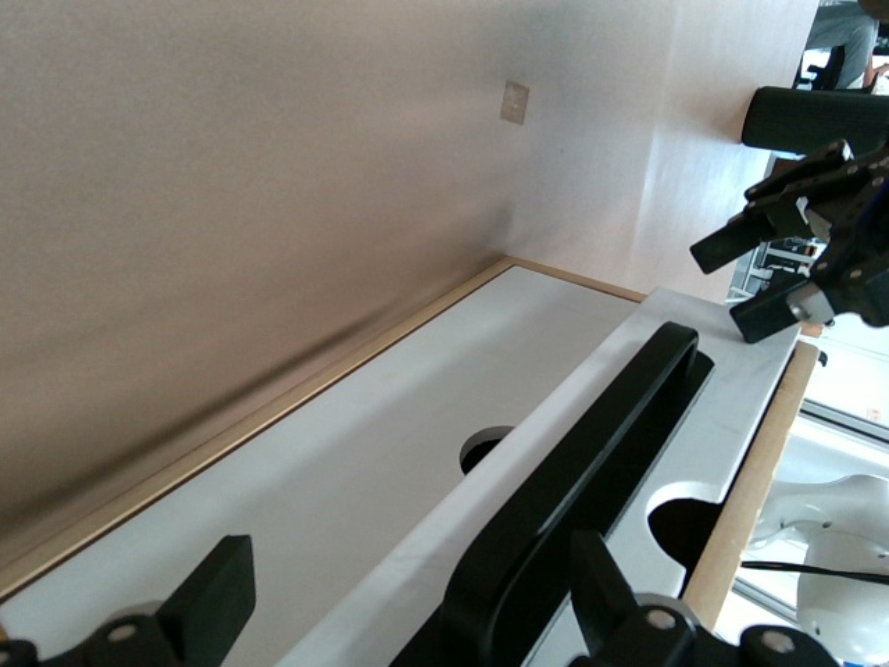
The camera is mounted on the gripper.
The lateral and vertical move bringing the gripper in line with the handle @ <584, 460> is 58 mm to the right and 18 mm up.
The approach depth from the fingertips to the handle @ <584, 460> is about 26 mm.
